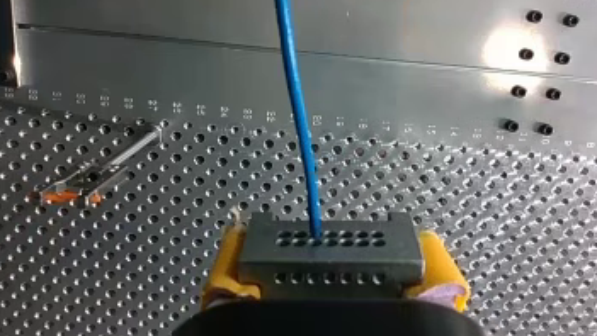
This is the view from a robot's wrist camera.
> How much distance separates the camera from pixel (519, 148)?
around 44.1 cm
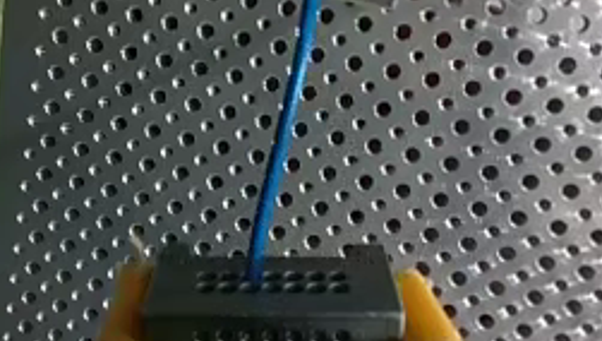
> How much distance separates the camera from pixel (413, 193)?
around 38.6 cm
